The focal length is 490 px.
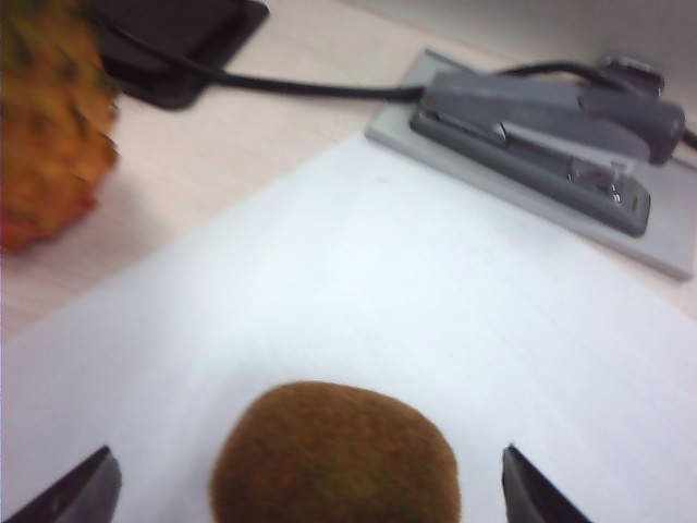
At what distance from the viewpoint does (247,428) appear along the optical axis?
0.13 meters

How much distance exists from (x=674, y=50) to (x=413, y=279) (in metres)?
0.22

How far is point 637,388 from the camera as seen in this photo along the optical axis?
0.21m

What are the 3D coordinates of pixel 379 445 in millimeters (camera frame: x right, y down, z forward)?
(6, 48, 129)

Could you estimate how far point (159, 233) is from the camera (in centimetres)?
21.5

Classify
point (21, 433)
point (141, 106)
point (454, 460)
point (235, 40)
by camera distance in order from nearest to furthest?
point (454, 460) < point (21, 433) < point (141, 106) < point (235, 40)

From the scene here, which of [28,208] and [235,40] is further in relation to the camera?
[235,40]

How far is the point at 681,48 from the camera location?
0.950 ft

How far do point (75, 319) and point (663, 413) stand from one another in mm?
239

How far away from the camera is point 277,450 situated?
0.411 feet

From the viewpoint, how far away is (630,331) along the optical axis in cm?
22.8

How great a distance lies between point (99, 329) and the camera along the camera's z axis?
0.19 metres

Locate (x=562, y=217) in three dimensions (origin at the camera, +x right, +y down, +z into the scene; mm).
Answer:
(108, -22, 258)

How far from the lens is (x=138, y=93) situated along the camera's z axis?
256 mm

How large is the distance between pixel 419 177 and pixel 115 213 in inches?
5.77

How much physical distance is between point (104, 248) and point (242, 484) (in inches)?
4.99

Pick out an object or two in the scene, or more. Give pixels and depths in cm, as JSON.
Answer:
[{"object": "brown kiwi", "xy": [335, 459], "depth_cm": 12.4}, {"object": "pineapple", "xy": [44, 143], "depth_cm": 15.9}, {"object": "stapler", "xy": [545, 143], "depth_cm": 25.3}]

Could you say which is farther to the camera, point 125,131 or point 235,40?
point 235,40
